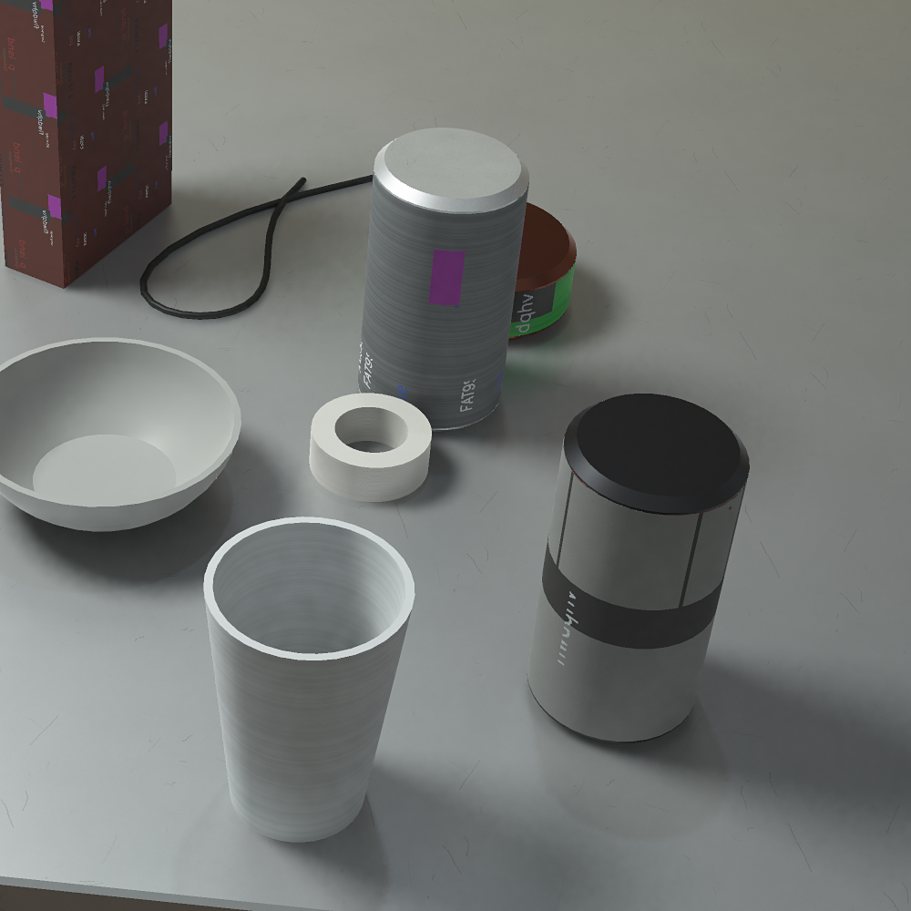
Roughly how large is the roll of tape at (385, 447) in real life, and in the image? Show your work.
Actual size ≈ 5.1 cm
Edges: (310, 443), (429, 450)
Size in the image = √((429 - 310)² + (450 - 443)²) = 119 px
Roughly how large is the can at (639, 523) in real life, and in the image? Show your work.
Actual size ≈ 13.2 cm
Edges: (589, 737), (670, 396)
Size in the image = √((670 - 589)² + (737 - 396)²) = 350 px
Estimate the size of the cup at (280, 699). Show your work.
Actual size ≈ 11.4 cm
Edges: (249, 826), (326, 518)
Size in the image = √((326 - 249)² + (826 - 518)²) = 317 px
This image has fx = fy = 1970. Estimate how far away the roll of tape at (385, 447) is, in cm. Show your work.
Depth = focal length × actual size / size in the image = 1970 × 5.1 / 119 = 84.4 cm
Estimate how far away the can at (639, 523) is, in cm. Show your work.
Depth = focal length × actual size / size in the image = 1970 × 13.2 / 350 = 74.3 cm
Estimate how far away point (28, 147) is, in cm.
90.2
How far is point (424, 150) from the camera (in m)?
0.83
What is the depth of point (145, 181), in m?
0.98
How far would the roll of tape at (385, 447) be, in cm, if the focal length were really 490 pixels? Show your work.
Depth = focal length × actual size / size in the image = 490 × 5.1 / 119 = 21.0 cm
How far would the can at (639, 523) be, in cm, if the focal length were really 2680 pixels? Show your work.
Depth = focal length × actual size / size in the image = 2680 × 13.2 / 350 = 101.1 cm
